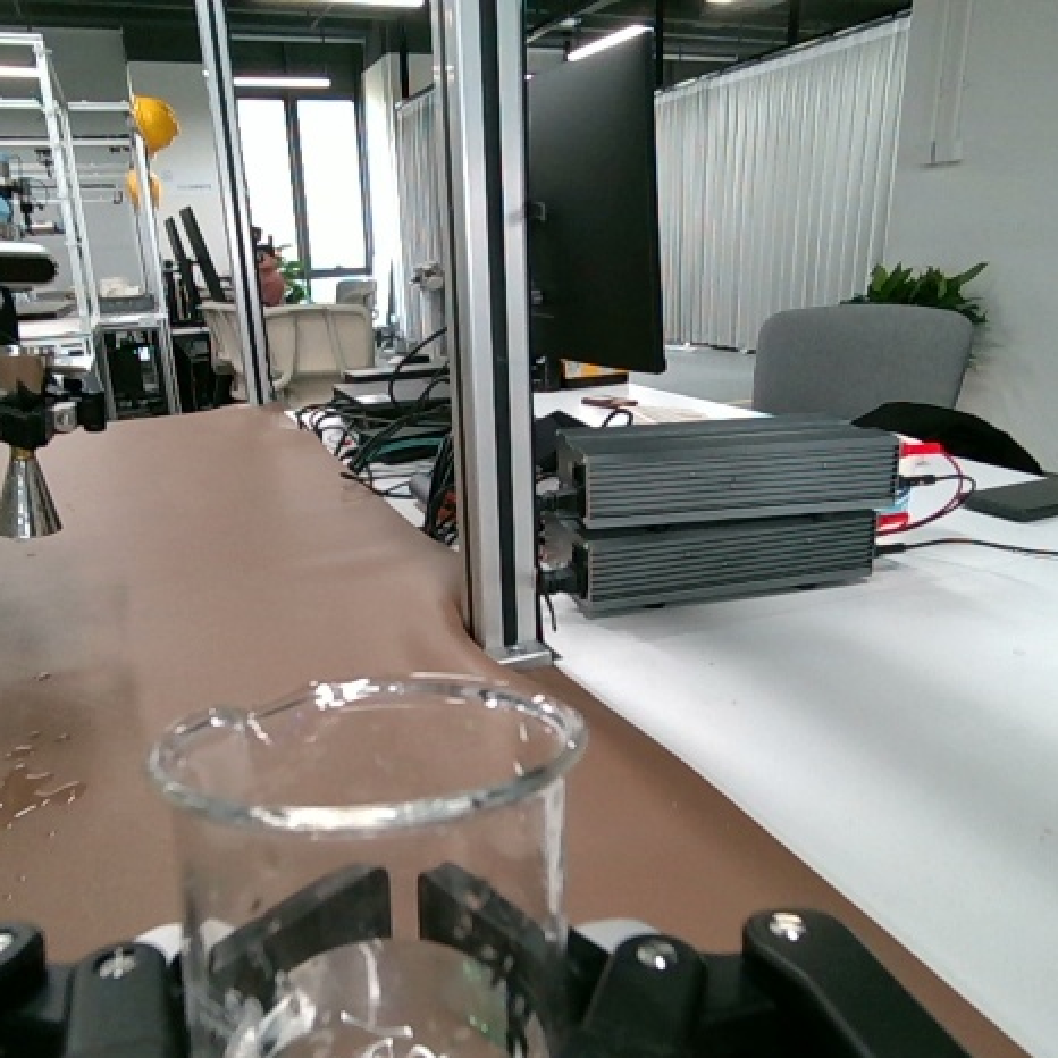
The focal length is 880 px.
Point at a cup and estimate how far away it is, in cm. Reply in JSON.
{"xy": [368, 827], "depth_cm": 9.3}
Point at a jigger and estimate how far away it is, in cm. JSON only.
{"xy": [21, 380], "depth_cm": 51.1}
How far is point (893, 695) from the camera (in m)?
0.531
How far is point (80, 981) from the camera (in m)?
0.107
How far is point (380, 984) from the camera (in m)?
0.096
